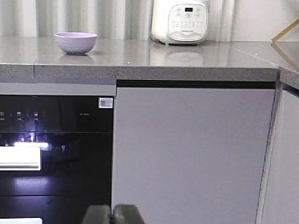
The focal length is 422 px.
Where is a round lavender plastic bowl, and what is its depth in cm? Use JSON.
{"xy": [76, 43], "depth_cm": 128.4}
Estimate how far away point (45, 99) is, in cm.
120.0
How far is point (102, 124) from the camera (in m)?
1.24
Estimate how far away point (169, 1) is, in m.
1.55
